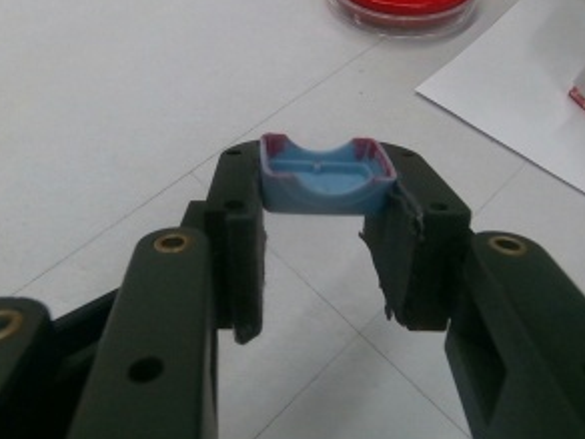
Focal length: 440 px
point (x=461, y=81) minus point (x=359, y=245) depth	0.043 m
Euclidean point (x=175, y=335)–the paper at (x=563, y=151)	0.178 m
sensor-to-point (x=23, y=243) distance	0.162 m
camera-nearest of the paper at (x=563, y=151) and point (x=175, y=335)	point (x=175, y=335)
sensor-to-point (x=255, y=121) distance	0.192 m
Euclidean point (x=461, y=81)–point (x=359, y=245)	0.100 m
point (x=283, y=429) camera range	0.125 m
